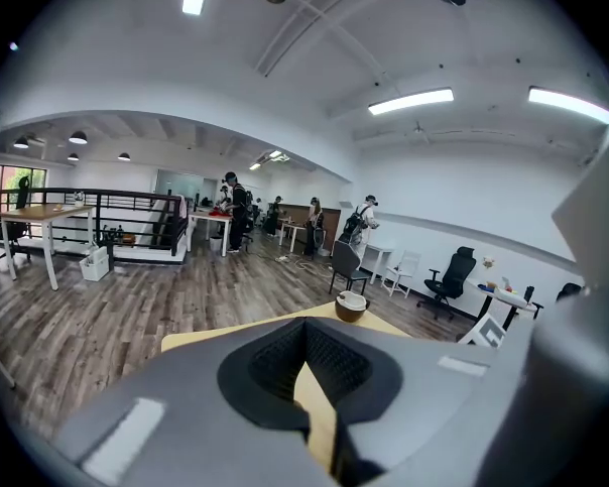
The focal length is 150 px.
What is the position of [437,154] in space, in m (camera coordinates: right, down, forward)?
(2.654, -1.785, 2.210)

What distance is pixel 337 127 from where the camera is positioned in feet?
9.925

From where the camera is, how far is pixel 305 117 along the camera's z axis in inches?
99.51

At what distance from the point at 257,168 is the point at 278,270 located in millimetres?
4458

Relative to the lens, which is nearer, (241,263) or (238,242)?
(241,263)

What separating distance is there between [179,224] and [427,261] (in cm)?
488.0

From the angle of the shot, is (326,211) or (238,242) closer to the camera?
(238,242)

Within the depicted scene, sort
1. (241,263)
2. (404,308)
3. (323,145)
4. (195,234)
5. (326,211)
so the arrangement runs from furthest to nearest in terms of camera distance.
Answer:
(326,211) → (195,234) → (323,145) → (241,263) → (404,308)

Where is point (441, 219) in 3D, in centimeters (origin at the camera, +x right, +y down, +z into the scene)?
(256.7, -45.7, 227.6)

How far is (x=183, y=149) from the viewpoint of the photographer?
3957 millimetres

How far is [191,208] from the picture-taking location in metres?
3.737

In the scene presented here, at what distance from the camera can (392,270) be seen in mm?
2563

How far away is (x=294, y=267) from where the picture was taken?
300.1cm

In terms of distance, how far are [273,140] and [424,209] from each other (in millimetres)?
3135

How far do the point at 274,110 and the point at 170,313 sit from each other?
10.719ft

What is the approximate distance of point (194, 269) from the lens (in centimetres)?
190.3

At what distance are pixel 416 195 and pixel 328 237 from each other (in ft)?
9.151

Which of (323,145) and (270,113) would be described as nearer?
(270,113)

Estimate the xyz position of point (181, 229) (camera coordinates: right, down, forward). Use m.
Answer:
(-2.483, -0.287, 2.600)

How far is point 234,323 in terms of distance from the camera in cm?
118.8

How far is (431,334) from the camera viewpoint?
4.673 feet

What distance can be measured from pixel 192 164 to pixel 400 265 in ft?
22.059

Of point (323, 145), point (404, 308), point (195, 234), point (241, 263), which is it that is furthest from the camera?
point (195, 234)
